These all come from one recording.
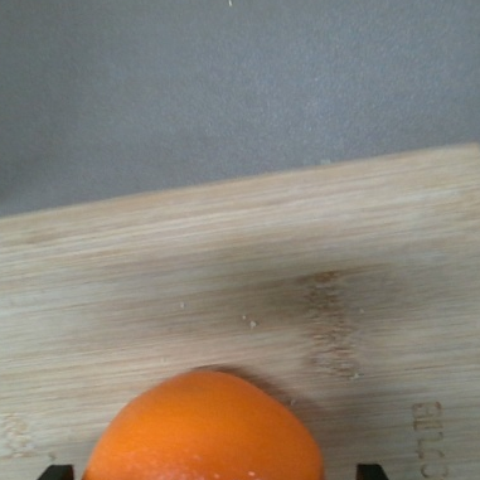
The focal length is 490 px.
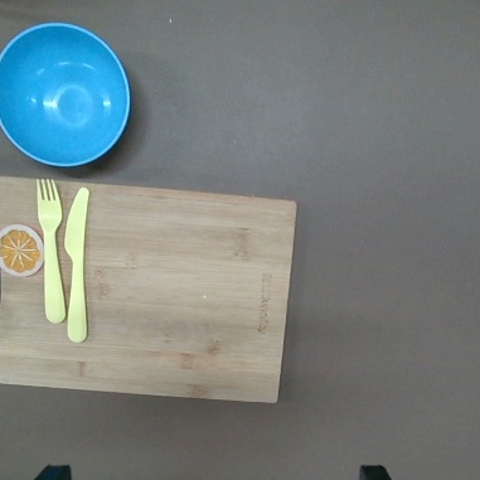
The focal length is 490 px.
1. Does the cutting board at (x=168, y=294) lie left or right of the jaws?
Left.
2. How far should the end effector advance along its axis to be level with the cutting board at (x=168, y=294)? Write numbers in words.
Three hundred ninety-four millimetres.
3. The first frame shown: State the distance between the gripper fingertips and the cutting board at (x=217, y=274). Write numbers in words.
Sixty-eight millimetres.
